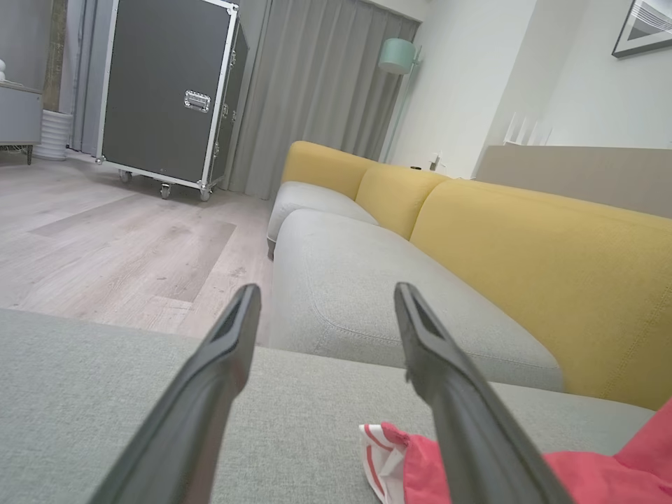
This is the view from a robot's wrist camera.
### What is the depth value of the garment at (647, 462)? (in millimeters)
~312 millimeters.

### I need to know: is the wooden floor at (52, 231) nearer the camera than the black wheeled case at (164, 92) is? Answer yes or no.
Yes.

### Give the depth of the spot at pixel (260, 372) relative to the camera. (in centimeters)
~33.4 centimeters.

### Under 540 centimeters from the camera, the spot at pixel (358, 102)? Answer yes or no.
Yes.

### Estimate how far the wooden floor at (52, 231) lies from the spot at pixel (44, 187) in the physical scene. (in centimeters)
~75.1 centimeters.

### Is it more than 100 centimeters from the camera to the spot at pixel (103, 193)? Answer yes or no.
Yes.

